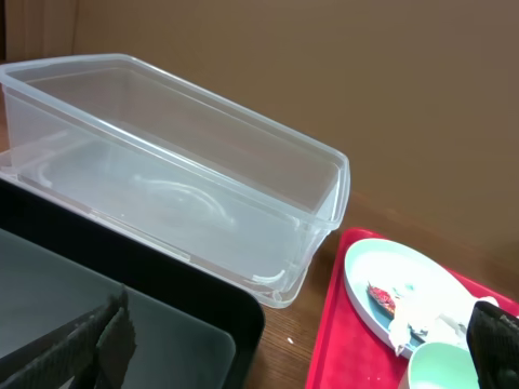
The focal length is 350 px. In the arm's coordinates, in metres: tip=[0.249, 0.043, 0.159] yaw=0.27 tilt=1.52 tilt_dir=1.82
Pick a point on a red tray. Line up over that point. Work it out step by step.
Red tray: pixel (355, 362)
Going straight down, the gripper lands: below the picture
Error right in the picture ~ 0.126 m
Error up in the picture ~ 0.133 m
Picture right, in the arm's axes = (cos(yaw), sin(yaw)) = (cos(0.27), sin(0.27)) = (0.964, 0.267)
Picture up, in the arm's axes = (-sin(yaw), cos(yaw)) = (-0.267, 0.964)
Move = error right * picture right + error up * picture up = 0.126 * (0.964, 0.267) + 0.133 * (-0.267, 0.964) = (0.086, 0.162) m
New position = tip + move = (0.249, 0.043) + (0.086, 0.162) = (0.335, 0.205) m
Distance to move = sqrt(0.086**2 + 0.162**2) = 0.183 m
Already lined up (within 0.02 m)? 0.183 >= 0.02, so no
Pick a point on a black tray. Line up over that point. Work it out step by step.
Black tray: pixel (42, 263)
Going straight down, the gripper lands: below the picture
Error right in the picture ~ -0.144 m
Error up in the picture ~ 0.143 m
Picture right, in the arm's axes = (cos(yaw), sin(yaw)) = (cos(0.27), sin(0.27)) = (0.964, 0.267)
Picture up, in the arm's axes = (-sin(yaw), cos(yaw)) = (-0.267, 0.964)
Move = error right * picture right + error up * picture up = -0.144 * (0.964, 0.267) + 0.143 * (-0.267, 0.964) = (-0.177, 0.099) m
New position = tip + move = (0.249, 0.043) + (-0.177, 0.099) = (0.072, 0.142) m
Distance to move = sqrt((-0.177)**2 + 0.099**2) = 0.203 m
Already lined up (within 0.02 m)? 0.203 >= 0.02, so no
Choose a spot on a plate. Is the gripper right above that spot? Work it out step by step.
Plate: pixel (385, 264)
Going straight down, the gripper lands: below the picture
Error right in the picture ~ 0.187 m
Error up in the picture ~ 0.285 m
Picture right, in the arm's axes = (cos(yaw), sin(yaw)) = (cos(0.27), sin(0.27)) = (0.964, 0.267)
Picture up, in the arm's axes = (-sin(yaw), cos(yaw)) = (-0.267, 0.964)
Move = error right * picture right + error up * picture up = 0.187 * (0.964, 0.267) + 0.285 * (-0.267, 0.964) = (0.104, 0.325) m
New position = tip + move = (0.249, 0.043) + (0.104, 0.325) = (0.353, 0.368) m
Distance to move = sqrt(0.104**2 + 0.325**2) = 0.341 m
Lined up (within 0.02 m)? 0.341 >= 0.02, so no
